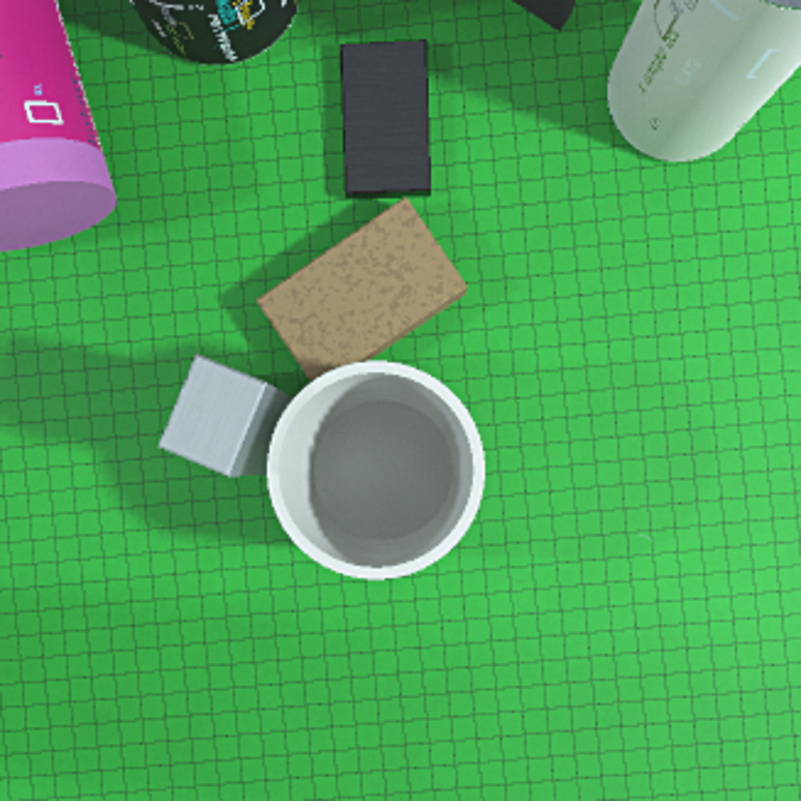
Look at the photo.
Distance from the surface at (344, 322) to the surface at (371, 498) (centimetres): 6.7
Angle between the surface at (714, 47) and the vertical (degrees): 0
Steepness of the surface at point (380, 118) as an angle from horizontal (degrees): 0
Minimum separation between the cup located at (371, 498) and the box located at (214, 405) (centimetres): 0.6
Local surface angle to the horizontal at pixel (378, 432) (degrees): 0
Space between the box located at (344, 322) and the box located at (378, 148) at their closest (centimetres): 0.4
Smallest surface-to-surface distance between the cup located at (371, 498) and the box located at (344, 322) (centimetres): 0.6
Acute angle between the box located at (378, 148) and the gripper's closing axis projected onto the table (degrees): 89
